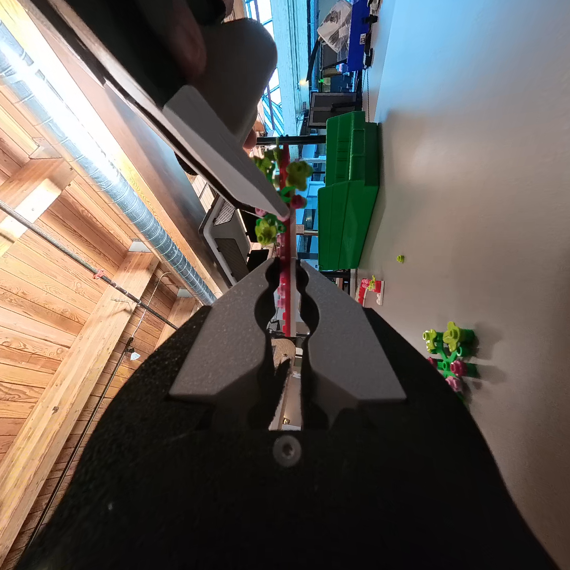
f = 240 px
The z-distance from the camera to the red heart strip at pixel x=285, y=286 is 14.2 cm.
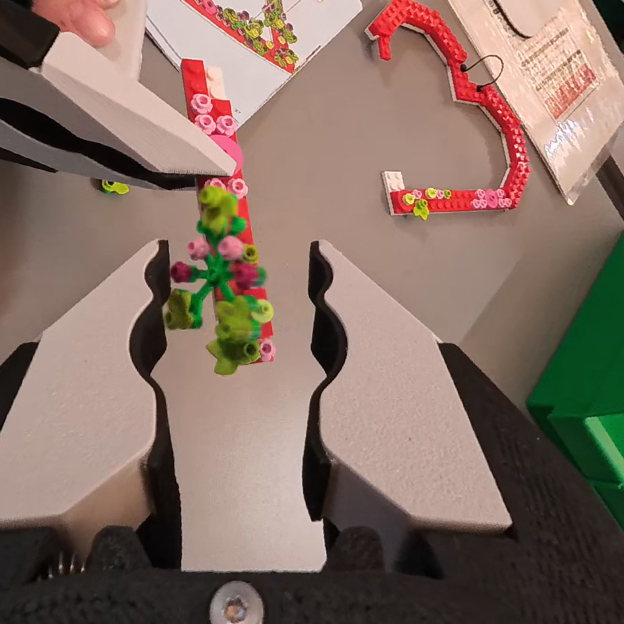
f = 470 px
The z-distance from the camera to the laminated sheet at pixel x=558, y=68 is 50.8 cm.
